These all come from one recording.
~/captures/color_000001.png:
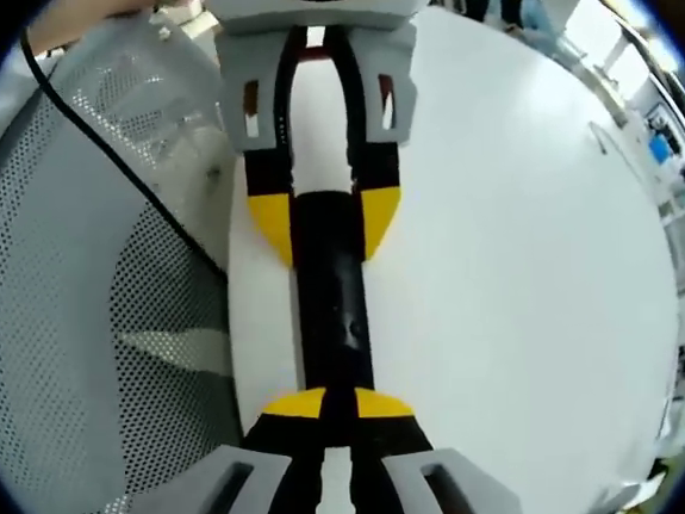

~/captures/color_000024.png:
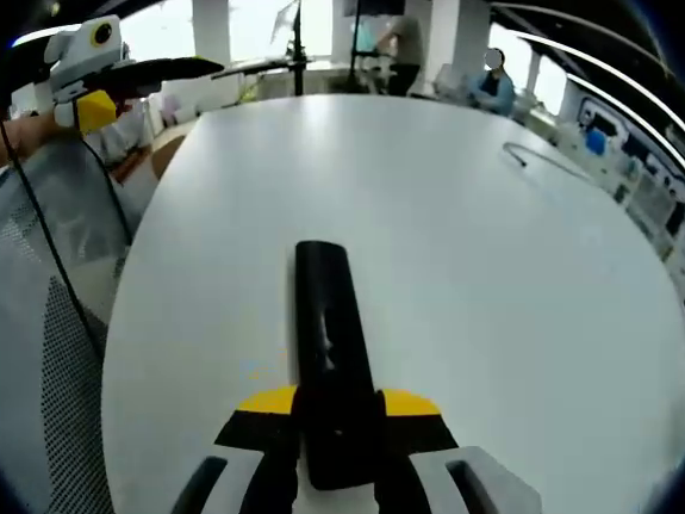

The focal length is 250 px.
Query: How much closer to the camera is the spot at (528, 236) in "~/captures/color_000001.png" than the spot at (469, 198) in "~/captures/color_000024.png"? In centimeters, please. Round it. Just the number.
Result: 9
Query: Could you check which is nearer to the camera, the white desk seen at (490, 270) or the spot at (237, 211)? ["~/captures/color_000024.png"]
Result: white desk seen at (490, 270)
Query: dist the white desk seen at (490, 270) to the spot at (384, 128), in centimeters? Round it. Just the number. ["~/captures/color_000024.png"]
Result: 32
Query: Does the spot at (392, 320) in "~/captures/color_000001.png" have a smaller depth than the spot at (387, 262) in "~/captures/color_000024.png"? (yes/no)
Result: Yes
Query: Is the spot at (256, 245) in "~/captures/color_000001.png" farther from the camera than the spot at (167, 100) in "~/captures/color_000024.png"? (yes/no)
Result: No
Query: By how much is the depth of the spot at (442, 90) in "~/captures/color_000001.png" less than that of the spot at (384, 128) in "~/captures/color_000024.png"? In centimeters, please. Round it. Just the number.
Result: 18
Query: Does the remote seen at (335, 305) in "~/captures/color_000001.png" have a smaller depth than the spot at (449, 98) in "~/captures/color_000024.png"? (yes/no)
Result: Yes
